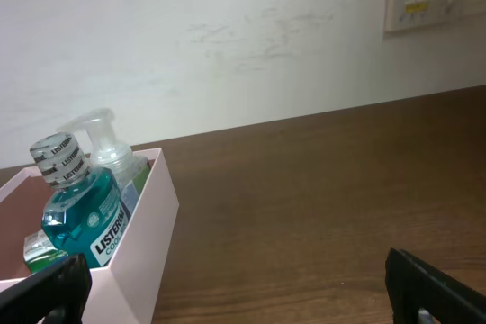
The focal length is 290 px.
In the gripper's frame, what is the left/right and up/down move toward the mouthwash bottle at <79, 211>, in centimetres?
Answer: 11.3 centimetres left, then 5.4 centimetres down
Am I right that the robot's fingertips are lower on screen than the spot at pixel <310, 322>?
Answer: no
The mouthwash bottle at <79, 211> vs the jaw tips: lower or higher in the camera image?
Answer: higher
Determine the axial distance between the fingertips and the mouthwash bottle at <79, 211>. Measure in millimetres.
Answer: about 109 millimetres
